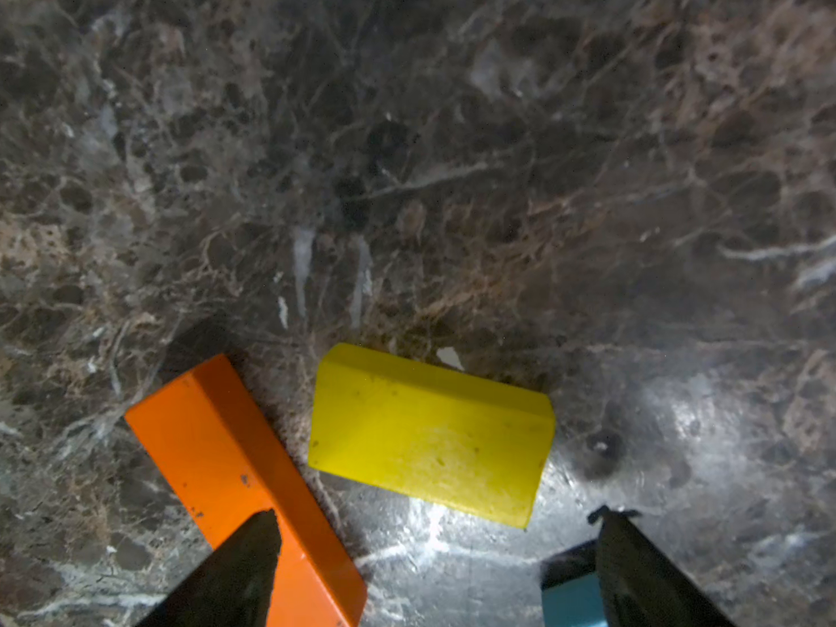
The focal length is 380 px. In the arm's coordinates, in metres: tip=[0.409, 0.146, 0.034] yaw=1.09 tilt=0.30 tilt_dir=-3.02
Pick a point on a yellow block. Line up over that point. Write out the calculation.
Yellow block: at (425, 431)
Going straight down, the gripper lands at: (439, 512)
Offset right in the picture: about -0.004 m
Offset up in the picture: about 0.022 m
Picture right, in the arm's axes = (cos(yaw), sin(yaw)) = (cos(1.09), sin(1.09)) = (0.462, 0.887)
Picture up, in the arm's axes = (-sin(yaw), cos(yaw)) = (-0.887, 0.462)
Move = offset right * picture right + offset up * picture up = -0.004 * (0.462, 0.887) + 0.022 * (-0.887, 0.462) = (-0.021, 0.007) m
Goal = tip + move = (0.409, 0.146) + (-0.021, 0.007) = (0.388, 0.153) m
Distance to move = sqrt((-0.021)^2 + 0.007^2) = 0.022 m
Lined up before moving (within 0.02 m)? 0.022 >= 0.02, so no
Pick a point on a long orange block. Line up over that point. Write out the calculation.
Long orange block: at (206, 436)
Going straight down, the gripper lands at: (439, 512)
Offset right in the picture: about -0.066 m
Offset up in the picture: about 0.015 m
Picture right, in the arm's axes = (cos(yaw), sin(yaw)) = (cos(1.09), sin(1.09)) = (0.462, 0.887)
Picture up, in the arm's axes = (-sin(yaw), cos(yaw)) = (-0.887, 0.462)
Move = offset right * picture right + offset up * picture up = -0.066 * (0.462, 0.887) + 0.015 * (-0.887, 0.462) = (-0.044, -0.052) m
Goal = tip + move = (0.409, 0.146) + (-0.044, -0.052) = (0.365, 0.094) m
Distance to move = sqrt((-0.044)^2 + (-0.052)^2) = 0.068 m
Lined up before moving (within 0.02 m)? 0.068 >= 0.02, so no
